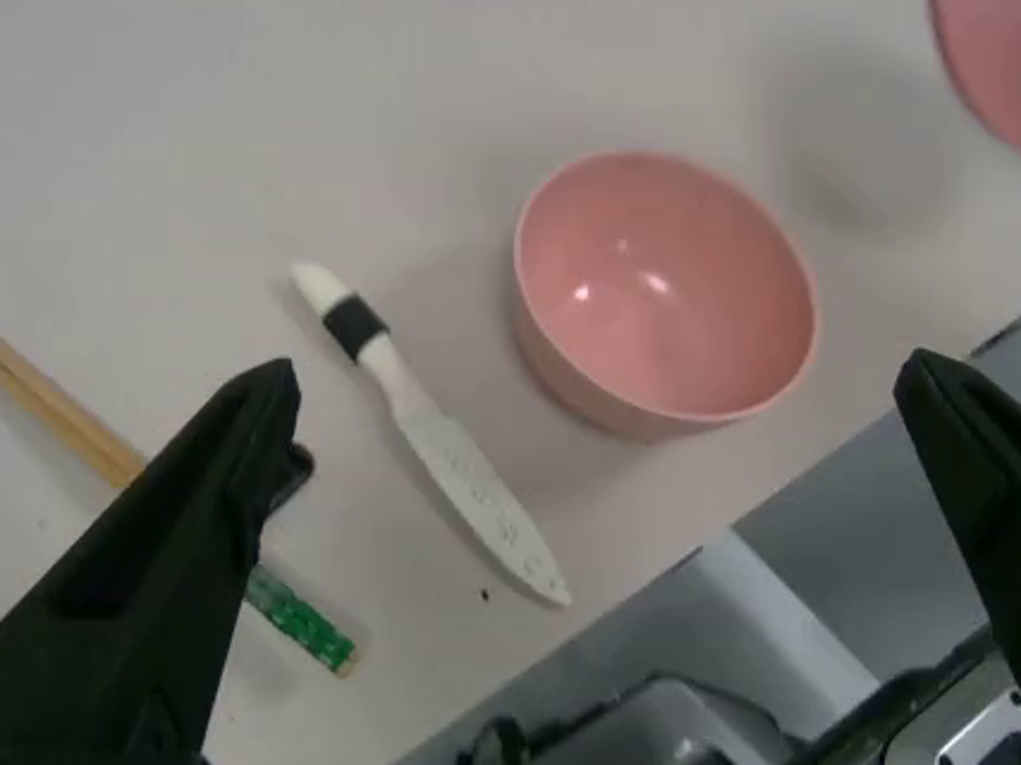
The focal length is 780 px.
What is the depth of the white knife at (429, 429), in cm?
37.0
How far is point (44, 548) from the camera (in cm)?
30.5
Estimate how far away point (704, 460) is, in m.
0.41
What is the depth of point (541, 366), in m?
0.35
